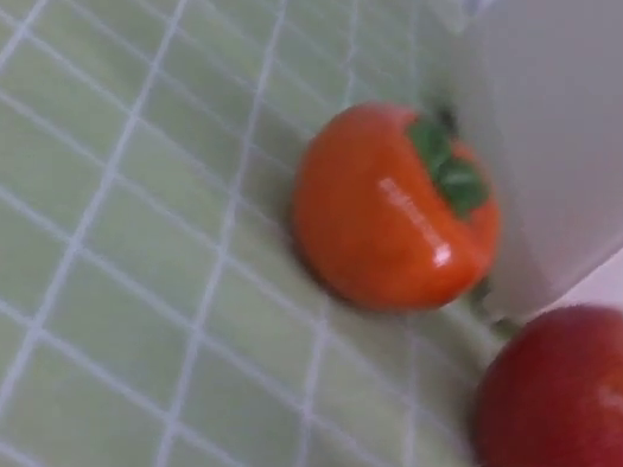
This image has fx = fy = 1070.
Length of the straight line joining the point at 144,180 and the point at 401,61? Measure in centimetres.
Roughly 29.3 cm in a straight line.
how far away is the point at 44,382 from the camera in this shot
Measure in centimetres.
26.5 cm.
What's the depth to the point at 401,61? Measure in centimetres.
Depth: 61.1 cm.
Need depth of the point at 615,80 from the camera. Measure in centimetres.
It's 46.9 cm away.
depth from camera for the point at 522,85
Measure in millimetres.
Its depth is about 519 mm.
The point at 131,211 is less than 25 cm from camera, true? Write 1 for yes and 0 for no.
0
